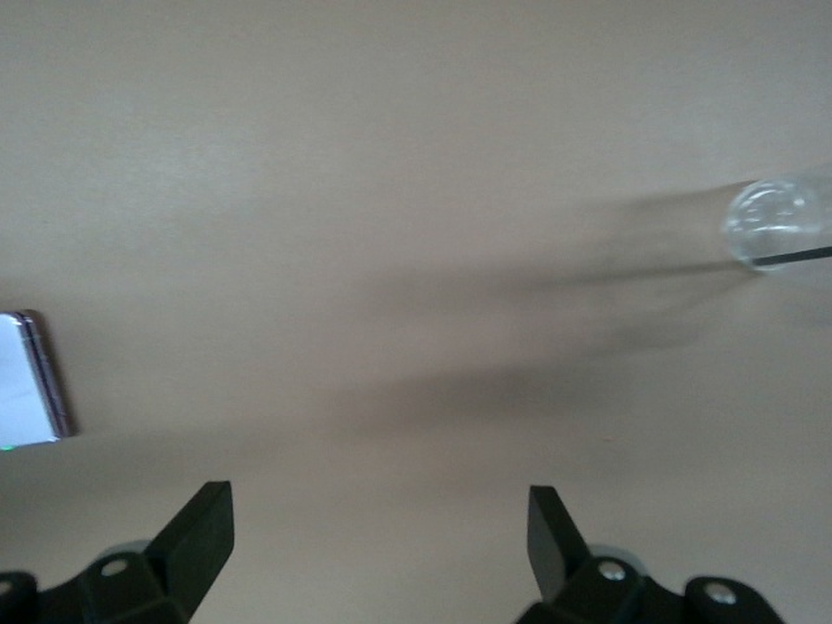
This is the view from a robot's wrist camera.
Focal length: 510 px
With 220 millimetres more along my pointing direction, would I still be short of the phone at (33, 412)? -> nope
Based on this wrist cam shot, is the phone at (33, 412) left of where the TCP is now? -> yep
